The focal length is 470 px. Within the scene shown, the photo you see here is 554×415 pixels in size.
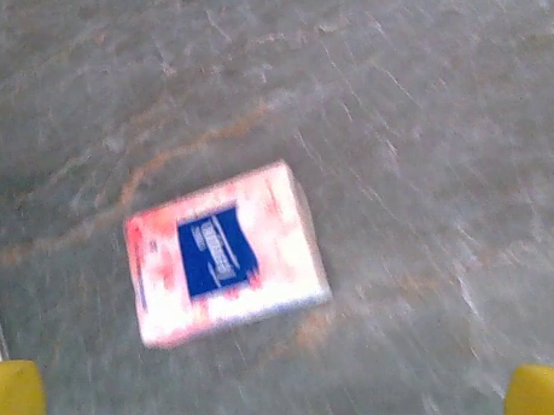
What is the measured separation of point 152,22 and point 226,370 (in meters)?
0.188

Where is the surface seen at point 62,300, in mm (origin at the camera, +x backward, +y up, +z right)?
(-227, -45, -104)

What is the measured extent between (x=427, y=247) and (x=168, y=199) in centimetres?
12.0

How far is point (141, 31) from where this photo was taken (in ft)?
0.850

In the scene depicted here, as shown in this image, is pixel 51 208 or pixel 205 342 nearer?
pixel 205 342

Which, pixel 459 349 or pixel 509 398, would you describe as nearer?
pixel 509 398

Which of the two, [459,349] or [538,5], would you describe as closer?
[459,349]

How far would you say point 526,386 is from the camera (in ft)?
0.285

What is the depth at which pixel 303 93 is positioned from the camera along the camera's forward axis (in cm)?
22.2

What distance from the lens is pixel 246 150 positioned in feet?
0.730

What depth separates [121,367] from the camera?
210 millimetres

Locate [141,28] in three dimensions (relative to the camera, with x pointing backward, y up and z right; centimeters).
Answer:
(-26.0, 9.9, -7.5)

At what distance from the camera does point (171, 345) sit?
0.207 m

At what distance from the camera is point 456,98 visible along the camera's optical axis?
0.664 feet

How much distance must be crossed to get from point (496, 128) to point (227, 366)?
0.149m

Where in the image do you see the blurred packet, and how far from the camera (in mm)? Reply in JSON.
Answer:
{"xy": [227, 255], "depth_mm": 180}

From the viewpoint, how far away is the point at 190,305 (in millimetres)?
179

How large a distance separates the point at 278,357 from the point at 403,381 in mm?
50
